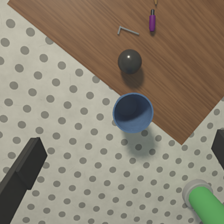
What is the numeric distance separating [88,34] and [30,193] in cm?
43.4

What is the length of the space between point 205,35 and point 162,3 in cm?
13.5

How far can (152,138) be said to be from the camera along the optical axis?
45.6cm

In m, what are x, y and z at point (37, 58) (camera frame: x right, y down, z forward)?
(-0.172, -0.124, 0.407)

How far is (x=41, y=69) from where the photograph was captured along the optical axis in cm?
41.2

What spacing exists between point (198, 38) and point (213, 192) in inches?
18.01

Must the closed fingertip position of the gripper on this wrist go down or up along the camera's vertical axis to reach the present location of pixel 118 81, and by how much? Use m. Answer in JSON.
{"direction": "up", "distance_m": 0.096}

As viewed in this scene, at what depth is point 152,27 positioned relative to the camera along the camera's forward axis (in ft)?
1.27

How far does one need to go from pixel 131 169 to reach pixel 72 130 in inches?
7.72

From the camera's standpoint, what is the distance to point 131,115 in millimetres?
430

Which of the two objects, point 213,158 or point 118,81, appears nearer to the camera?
point 118,81

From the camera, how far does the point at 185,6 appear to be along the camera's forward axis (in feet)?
1.30

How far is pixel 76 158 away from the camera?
1.500 feet

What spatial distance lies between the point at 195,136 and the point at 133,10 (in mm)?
369

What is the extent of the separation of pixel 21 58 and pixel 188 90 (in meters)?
0.42

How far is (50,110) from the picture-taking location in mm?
431

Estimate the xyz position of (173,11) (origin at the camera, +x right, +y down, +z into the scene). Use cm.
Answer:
(14.8, -24.2, 39.7)

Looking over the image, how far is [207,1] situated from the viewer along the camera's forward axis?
15.54 inches

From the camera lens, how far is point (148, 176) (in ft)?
1.57

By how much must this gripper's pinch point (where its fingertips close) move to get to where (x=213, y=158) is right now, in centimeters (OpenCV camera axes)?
(29.3, 12.0, 37.1)

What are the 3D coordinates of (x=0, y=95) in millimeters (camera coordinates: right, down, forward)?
(-260, -39, 419)
